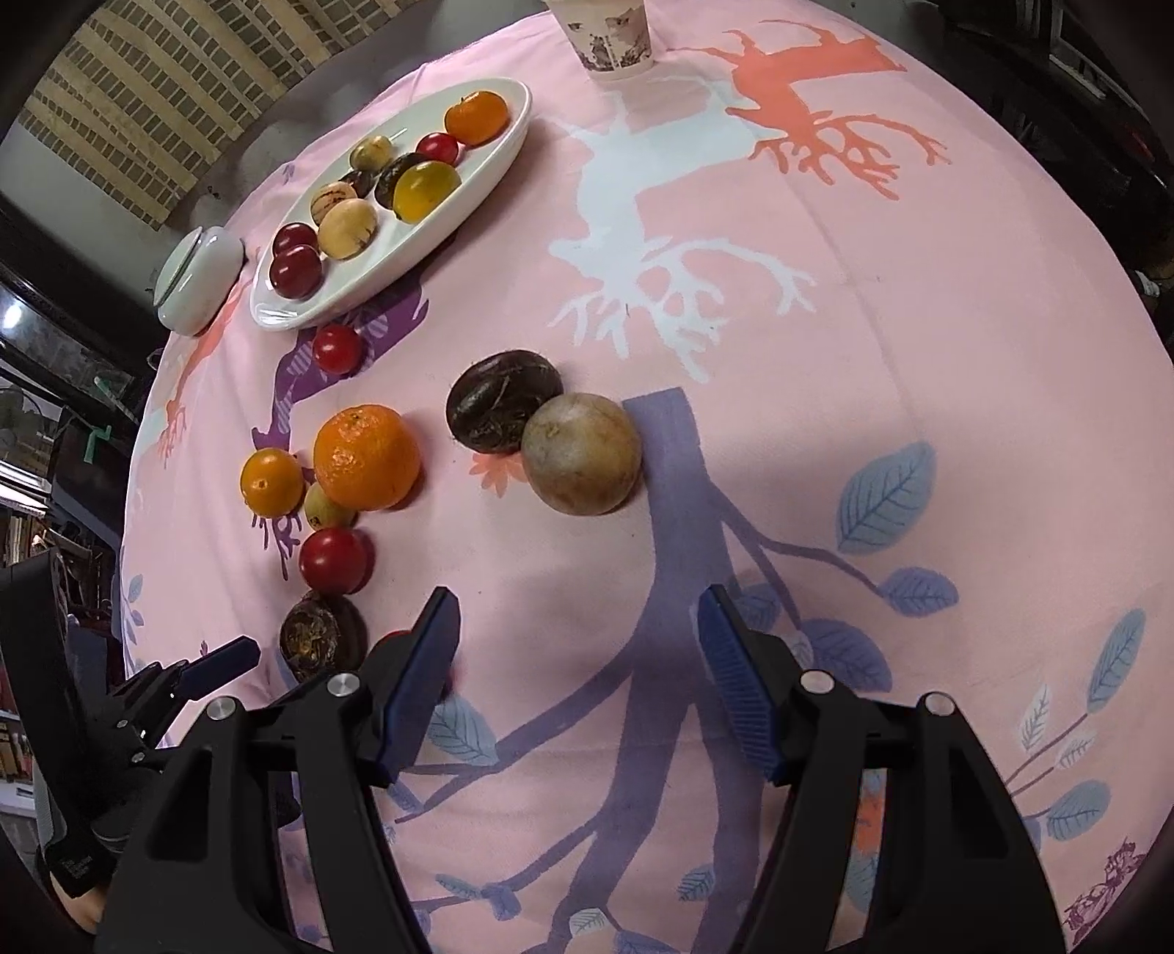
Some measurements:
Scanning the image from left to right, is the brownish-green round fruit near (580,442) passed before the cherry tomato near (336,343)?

no

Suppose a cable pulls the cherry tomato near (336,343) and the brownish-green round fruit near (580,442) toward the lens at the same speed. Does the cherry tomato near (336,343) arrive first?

no

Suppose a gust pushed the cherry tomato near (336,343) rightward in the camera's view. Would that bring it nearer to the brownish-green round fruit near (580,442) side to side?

yes

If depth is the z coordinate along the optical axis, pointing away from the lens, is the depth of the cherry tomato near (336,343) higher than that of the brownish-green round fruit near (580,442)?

yes

